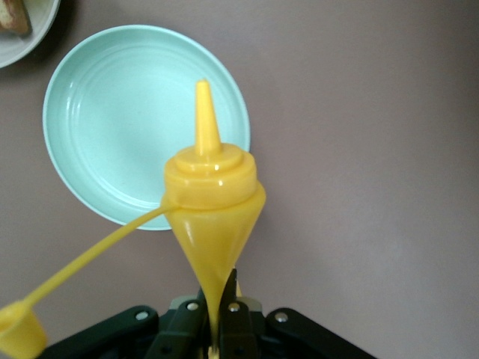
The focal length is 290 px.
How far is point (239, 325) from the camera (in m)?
0.10
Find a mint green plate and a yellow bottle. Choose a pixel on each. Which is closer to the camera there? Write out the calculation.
Mint green plate: at (118, 106), depth ≈ 29.0 cm
Yellow bottle: at (218, 194), depth ≈ 11.0 cm
Comparison: 11.0 < 29.0
Closer to the camera: yellow bottle
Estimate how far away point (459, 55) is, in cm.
29.2
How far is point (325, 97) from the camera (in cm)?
30.0
